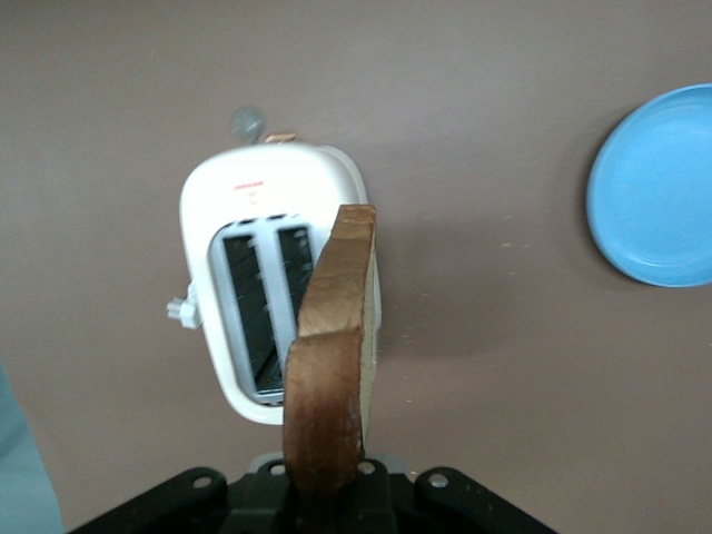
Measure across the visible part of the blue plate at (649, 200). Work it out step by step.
True size: about 18.1 cm
Edge pixels: (649, 101), (649, 283)
Apparent size = 283 - 101 = 182 px
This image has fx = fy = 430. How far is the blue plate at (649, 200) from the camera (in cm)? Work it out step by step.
Depth = focal length * true size / apparent size = 430 * 18.1 / 182 = 42.8 cm
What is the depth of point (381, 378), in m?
0.510
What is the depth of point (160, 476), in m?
0.557
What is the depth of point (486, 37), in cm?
42.1
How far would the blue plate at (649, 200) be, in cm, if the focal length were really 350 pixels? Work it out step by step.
Depth = focal length * true size / apparent size = 350 * 18.1 / 182 = 34.8 cm
